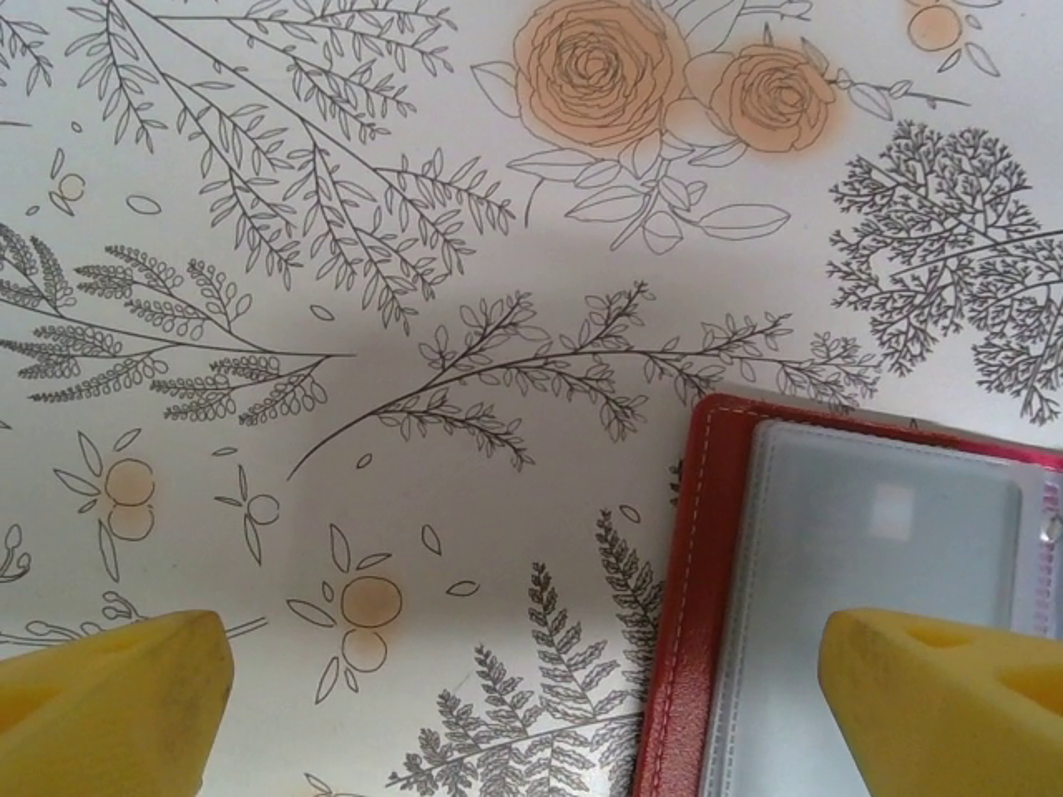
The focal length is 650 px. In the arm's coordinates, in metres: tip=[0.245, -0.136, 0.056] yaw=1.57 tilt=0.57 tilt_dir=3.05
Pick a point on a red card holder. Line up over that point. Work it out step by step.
Red card holder: pixel (724, 422)
Where the gripper would land: (536, 584)
Gap right in the image: about 0.040 m
Gap up in the image: about 0.034 m
Image right, in the arm's axes = (cos(yaw), sin(yaw)) = (cos(1.57), sin(1.57)) = (0.001, 1.000)
Image up, in the arm's axes = (-sin(yaw), cos(yaw)) = (-1.000, 0.001)
Move = gap right * image right + gap up * image up = 0.040 * (0.001, 1.000) + 0.034 * (-1.000, 0.001) = (-0.034, 0.040) m
New position = tip + move = (0.245, -0.136) + (-0.034, 0.040) = (0.211, -0.096) m
Length of the move = sqrt((-0.034)^2 + 0.040^2) = 0.052 m
Lined up already (within 0.02 m)? 0.052 >= 0.02, so no
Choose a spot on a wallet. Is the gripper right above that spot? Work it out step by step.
Wallet: pixel (814, 515)
Where the gripper would land: (536, 584)
Gap right in the image: about 0.056 m
Gap up in the image: about 0.014 m
Image right, in the arm's axes = (cos(yaw), sin(yaw)) = (cos(1.57), sin(1.57)) = (0.001, 1.000)
Image up, in the arm's axes = (-sin(yaw), cos(yaw)) = (-1.000, 0.001)
Move = gap right * image right + gap up * image up = 0.056 * (0.001, 1.000) + 0.014 * (-1.000, 0.001) = (-0.014, 0.056) m
New position = tip + move = (0.245, -0.136) + (-0.014, 0.056) = (0.231, -0.080) m
Length of the move = sqrt((-0.014)^2 + 0.056^2) = 0.058 m
Lined up (within 0.02 m)? 0.058 >= 0.02, so no
